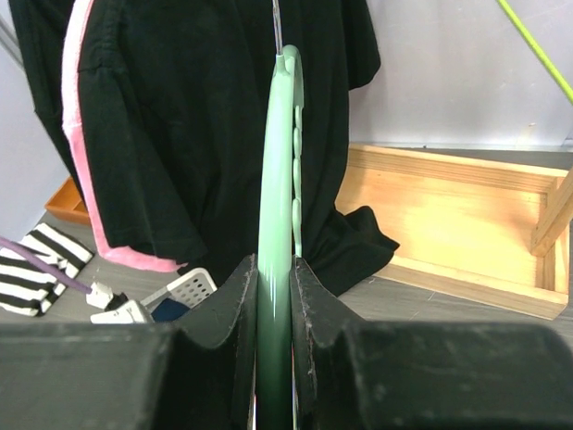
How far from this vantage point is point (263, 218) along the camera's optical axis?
0.438 ft

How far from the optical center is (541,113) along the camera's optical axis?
0.651 m

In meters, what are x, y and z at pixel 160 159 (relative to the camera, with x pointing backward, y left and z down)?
(-0.334, 0.117, -0.051)

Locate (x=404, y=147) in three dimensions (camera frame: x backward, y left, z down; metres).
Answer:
(-0.746, -0.241, -0.137)

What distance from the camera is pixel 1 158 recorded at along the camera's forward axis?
797mm

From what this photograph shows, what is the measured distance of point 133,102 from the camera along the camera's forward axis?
0.292 metres

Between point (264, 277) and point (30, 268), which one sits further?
point (30, 268)

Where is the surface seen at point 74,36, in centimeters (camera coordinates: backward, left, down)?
(-27.5, 16.3, -13.7)

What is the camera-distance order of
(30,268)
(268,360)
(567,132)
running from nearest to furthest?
(268,360)
(567,132)
(30,268)

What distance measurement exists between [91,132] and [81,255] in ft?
1.759

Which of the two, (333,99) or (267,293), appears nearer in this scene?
(267,293)

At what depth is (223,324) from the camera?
0.257 feet

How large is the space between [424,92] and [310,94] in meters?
0.293

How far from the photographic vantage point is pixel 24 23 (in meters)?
0.278

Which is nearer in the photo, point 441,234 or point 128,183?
point 128,183

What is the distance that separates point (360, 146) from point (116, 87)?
1.664ft

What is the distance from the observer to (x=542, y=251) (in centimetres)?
53.4

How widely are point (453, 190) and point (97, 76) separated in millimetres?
587

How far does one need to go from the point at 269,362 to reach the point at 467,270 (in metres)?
0.535

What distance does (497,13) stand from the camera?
0.542 metres

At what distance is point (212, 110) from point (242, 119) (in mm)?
38

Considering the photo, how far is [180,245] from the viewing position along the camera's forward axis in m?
0.339

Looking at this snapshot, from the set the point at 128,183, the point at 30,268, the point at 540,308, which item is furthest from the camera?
the point at 30,268
